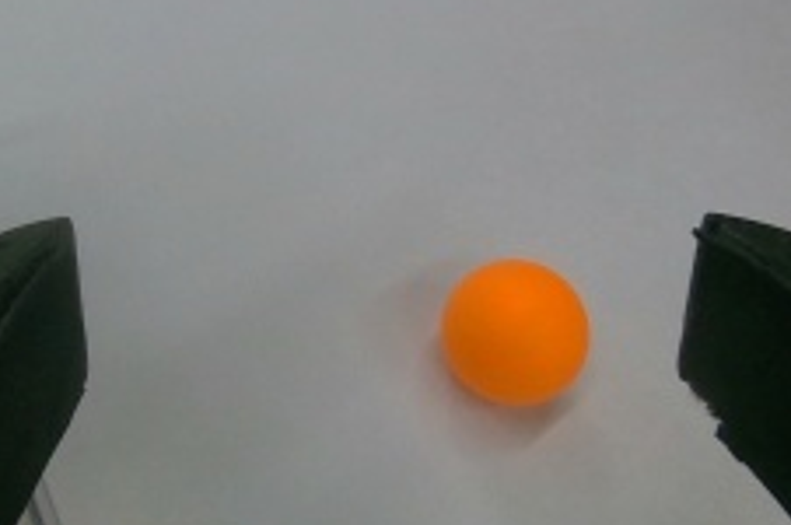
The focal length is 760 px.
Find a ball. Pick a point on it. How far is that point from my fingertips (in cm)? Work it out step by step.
Where the fingertips would meet: pixel (373, 260), depth ~ 11.4 cm
Ball: pixel (512, 327), depth ~ 19.7 cm
Ahead = object depth - fingertip depth = 19.7 - 11.4 = 8.3 cm
Right of the fingertips ~ 4.3 cm
Down from the fingertips ~ 2.3 cm
Distance = sqrt(ahead**2 + right**2 + down**2) = sqrt(8.3**2 + 4.3**2 + 2.3**2) = 9.6 cm
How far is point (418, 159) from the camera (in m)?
0.274
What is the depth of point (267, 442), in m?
0.201
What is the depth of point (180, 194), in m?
0.248
